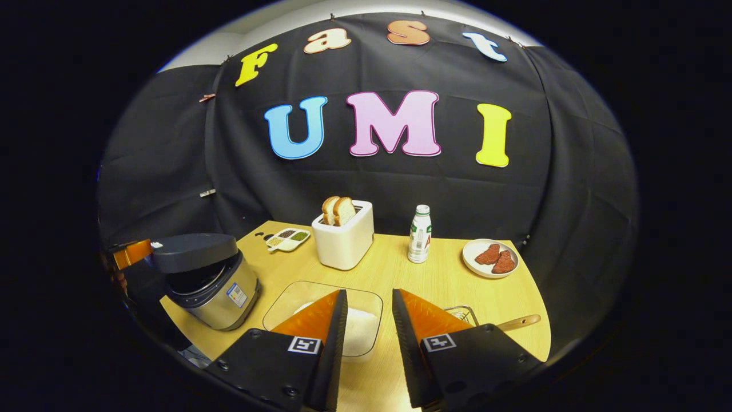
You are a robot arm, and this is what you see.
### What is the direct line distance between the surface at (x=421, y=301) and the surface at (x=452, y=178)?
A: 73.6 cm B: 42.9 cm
A

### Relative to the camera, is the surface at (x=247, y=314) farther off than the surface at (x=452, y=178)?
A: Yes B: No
B

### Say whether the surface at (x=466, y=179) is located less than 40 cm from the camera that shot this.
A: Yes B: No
B

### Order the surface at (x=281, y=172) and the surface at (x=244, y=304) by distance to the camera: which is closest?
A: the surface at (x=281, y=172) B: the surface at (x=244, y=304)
B

